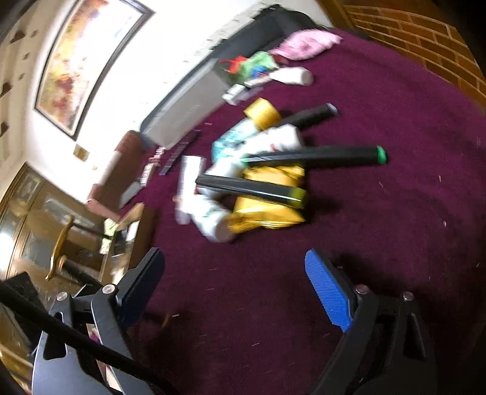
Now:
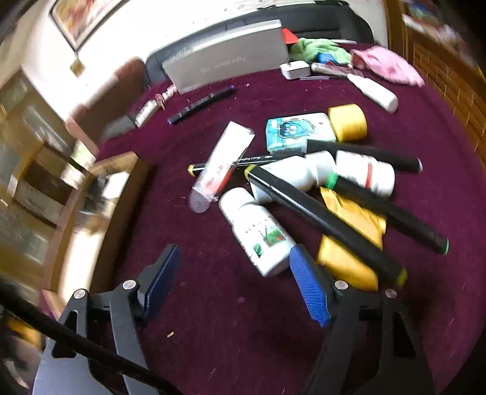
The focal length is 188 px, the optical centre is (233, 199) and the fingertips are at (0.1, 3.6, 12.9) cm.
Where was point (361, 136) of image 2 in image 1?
[275, 118]
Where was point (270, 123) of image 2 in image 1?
[213, 144]
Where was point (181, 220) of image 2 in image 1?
[174, 235]
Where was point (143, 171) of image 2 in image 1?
[150, 215]
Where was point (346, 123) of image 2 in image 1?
[258, 115]
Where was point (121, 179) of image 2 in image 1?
[136, 224]
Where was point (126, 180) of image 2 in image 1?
[137, 222]
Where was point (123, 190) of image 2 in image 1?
[137, 230]
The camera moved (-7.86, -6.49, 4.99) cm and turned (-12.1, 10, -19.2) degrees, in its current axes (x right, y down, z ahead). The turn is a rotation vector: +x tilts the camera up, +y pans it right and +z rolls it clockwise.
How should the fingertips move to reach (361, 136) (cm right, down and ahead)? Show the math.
Match in image 1: (275, 118)
Lens distortion: too large to triangulate
Estimated depth ≈ 15.9 cm
Right of the camera ≈ 13.7 cm
Down from the camera ≈ -6.8 cm
Offset = (right, down, depth) - fingertips = (13.7, -6.8, 15.9) - (0.1, 3.6, 12.9) = (13.6, -10.4, 3.0) cm
Between the fingers? no
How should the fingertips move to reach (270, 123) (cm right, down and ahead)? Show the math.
Match in image 1: (213, 144)
Lens distortion: small
Corrected for the turn = (213, 144) rotated by (12.1, -10, 19.2) degrees = (205, 86)
Shift in x = 205 - 270 = -65 px
Pixels from centre = 205 - 233 = -28 px
Depth = (focal length * move right - pixels from centre * move ahead) / shift = (188 * (-7.86) - (-28) * 4.99) / (-65) = (-1477.68 - (-139.72)) / (-65) = -1337.96 / (-65) = 20.6 cm
Right of the camera ≈ 4.3 cm
Down from the camera ≈ -8.9 cm
Offset = (right, down, depth) - fingertips = (4.3, -8.9, 20.6) - (0.1, 3.6, 12.9) = (4.2, -12.5, 7.7) cm
Between the fingers? no
